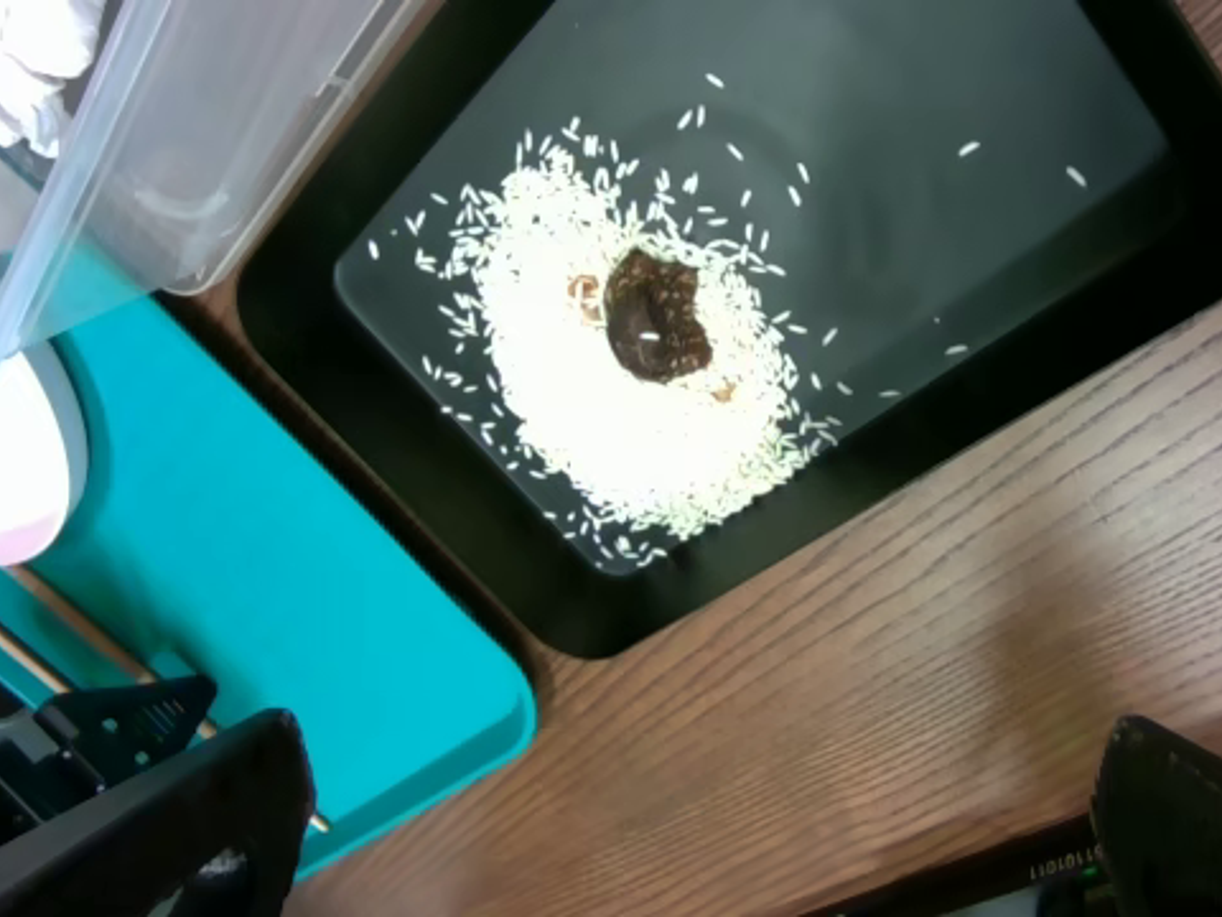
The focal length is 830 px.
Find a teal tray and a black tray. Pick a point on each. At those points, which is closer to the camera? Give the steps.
Teal tray: pixel (222, 556), depth ≈ 39.6 cm
Black tray: pixel (1139, 255), depth ≈ 23.8 cm
Depths: 23.8 < 39.6
Answer: black tray
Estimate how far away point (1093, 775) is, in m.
0.33
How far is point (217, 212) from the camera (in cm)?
28.5
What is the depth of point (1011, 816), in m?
0.34
